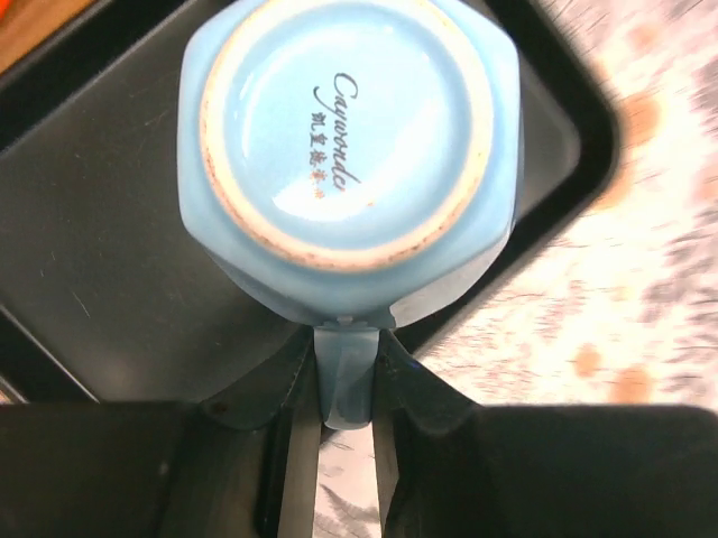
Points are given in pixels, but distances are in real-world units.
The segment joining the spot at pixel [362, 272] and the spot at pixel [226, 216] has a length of 2.5 centimeters.
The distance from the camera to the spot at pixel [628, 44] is 26.6 centimeters.
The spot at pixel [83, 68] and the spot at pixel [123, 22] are 3.1 centimeters apart.
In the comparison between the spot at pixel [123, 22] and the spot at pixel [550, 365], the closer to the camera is the spot at pixel [123, 22].
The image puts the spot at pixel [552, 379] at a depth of 27.6 centimeters.
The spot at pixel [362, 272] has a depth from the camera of 7.6 centimeters.
